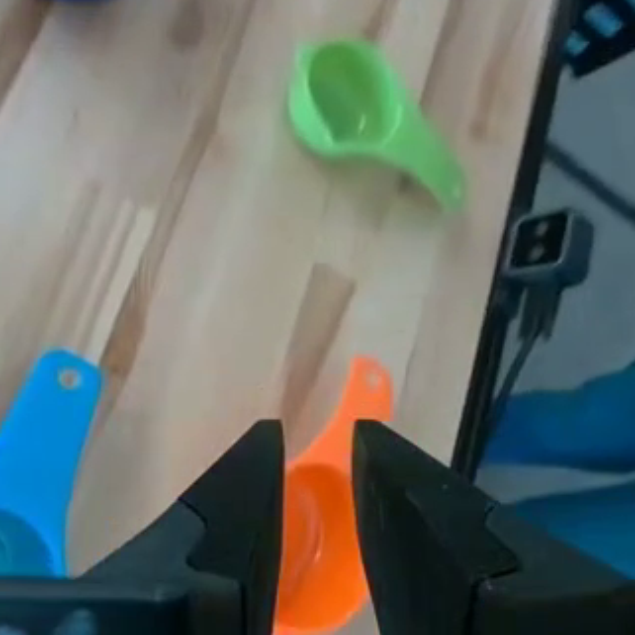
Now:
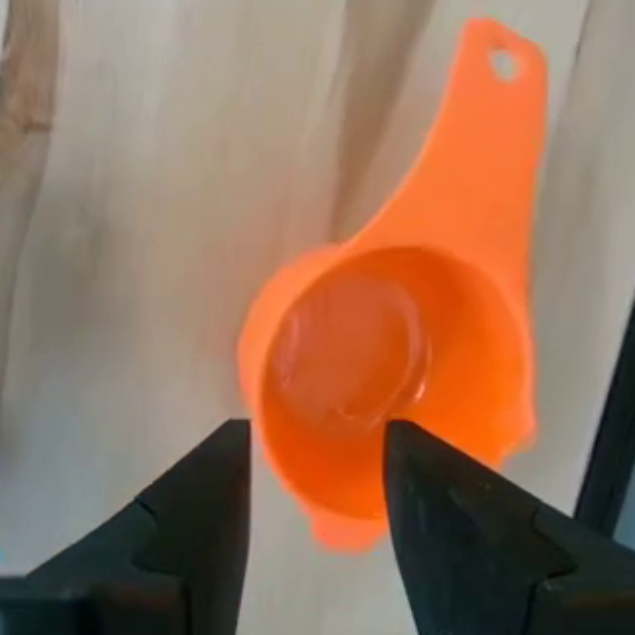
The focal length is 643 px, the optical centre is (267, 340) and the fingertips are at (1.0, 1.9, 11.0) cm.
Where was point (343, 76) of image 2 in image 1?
[285, 372]
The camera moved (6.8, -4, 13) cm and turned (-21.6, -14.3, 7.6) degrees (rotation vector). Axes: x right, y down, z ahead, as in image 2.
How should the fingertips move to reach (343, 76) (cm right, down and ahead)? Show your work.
Same point in image 1: (285, 372)
Lens distortion: small
Corrected for the turn = (285, 372) rotated by (21.6, 14.3, -7.6) degrees = (445, 103)
Parallax in x = 445 − 343 = 102 px
Pixels from centre = 445 − 267 = 178 px
Depth = (focal length × move right − pixels from centre × move ahead) / parallax = (643 × 6.8 − 178 × 13) / 102 = (4372.4 − 2314) / 102 = 2058.4 / 102 = 20.2 cm
Right of the camera = (x − centre x) × depth / focal length = (343 − 267) × 20.2 / 643 = 2.4 cm
Down from the camera = (y − centre y) × depth / focal length = (76 − 340) × 20.2 / 643 = -8.3 cm
From the fingertips = (right, down, depth) − fingertips = (2.4, -8.3, 20.2) − (1.0, 1.9, 11.0) = (1.4, -10.2, 9.2) cm
If I closed now, would that point be between the fingertips? no
